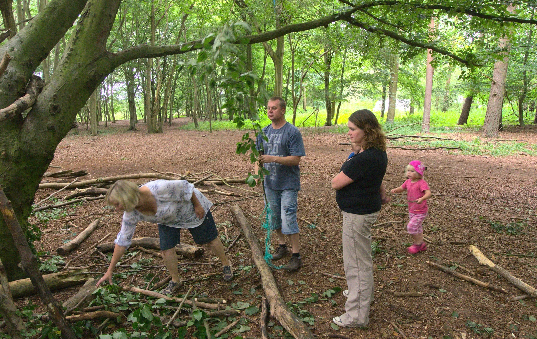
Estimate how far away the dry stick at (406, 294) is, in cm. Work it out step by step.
Endpoints: (393, 294), (423, 294)
Physical size ≈ 31.3 cm
Size in the image = 423 - 393 = 30 px
Focal length ≈ 300 px
Depth = focal length × physical size / size in the image = 300 × 31.3 / 30 = 313.0 cm
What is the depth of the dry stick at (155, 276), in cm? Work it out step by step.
Endpoints: (163, 265), (146, 289)
Physical size ≈ 34.6 cm
Size in the image = √((163 - 146)² + (289 - 265)²) = 29 px
Depth = focal length × physical size / size in the image = 300 × 34.6 / 29 = 357.9 cm
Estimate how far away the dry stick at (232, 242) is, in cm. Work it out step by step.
Endpoints: (241, 233), (224, 252)
Physical size ≈ 36.4 cm
Size in the image = √((241 - 224)² + (252 - 233)²) = 25 px
Depth = focal length × physical size / size in the image = 300 × 36.4 / 25 = 436.8 cm
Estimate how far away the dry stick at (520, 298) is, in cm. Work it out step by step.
Endpoints: (507, 300), (530, 295)
Physical size ≈ 23.7 cm
Size in the image = √((530 - 507)² + (300 - 295)²) = 24 px
Depth = focal length × physical size / size in the image = 300 × 23.7 / 24 = 296.2 cm
